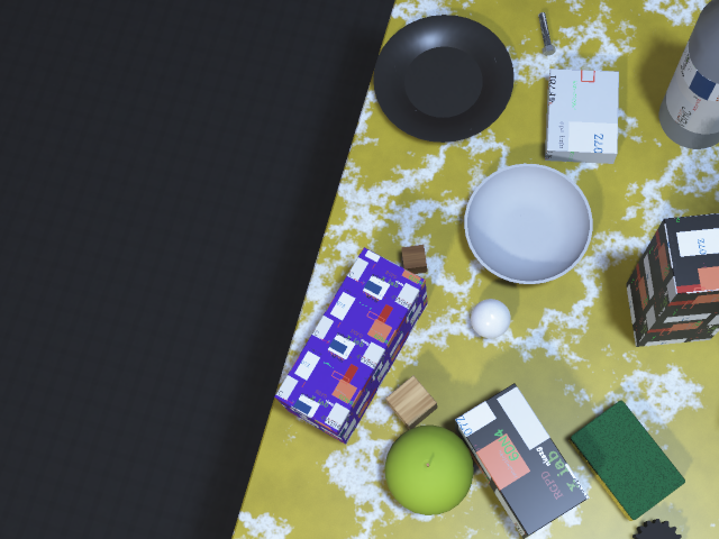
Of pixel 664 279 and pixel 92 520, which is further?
pixel 92 520

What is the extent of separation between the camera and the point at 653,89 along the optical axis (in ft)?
3.759

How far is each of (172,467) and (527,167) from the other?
987 millimetres

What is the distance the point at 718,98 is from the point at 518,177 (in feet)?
0.700

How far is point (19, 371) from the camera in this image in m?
1.901

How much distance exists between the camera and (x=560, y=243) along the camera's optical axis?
3.613ft

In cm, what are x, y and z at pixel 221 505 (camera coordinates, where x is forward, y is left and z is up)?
(180.3, 23.2, -39.9)

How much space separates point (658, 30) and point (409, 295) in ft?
1.408

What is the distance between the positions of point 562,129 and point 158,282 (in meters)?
1.011

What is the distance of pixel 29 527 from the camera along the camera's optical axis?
182.1 cm

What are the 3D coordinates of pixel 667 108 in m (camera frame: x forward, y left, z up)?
(1.094, -0.317, 0.166)

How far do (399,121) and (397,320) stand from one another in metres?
0.250

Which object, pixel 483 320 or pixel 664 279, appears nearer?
pixel 664 279

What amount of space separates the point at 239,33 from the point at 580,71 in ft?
3.494

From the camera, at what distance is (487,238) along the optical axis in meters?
1.107

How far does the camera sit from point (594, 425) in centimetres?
102.5

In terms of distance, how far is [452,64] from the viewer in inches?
46.05

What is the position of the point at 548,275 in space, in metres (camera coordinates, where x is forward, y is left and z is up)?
(1.077, -0.191, -0.006)

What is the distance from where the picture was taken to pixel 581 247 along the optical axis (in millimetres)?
1077

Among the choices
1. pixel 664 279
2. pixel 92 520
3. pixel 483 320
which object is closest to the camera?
pixel 664 279

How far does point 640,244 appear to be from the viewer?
109.9cm

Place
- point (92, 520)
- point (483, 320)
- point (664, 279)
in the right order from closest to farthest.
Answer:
point (664, 279) < point (483, 320) < point (92, 520)
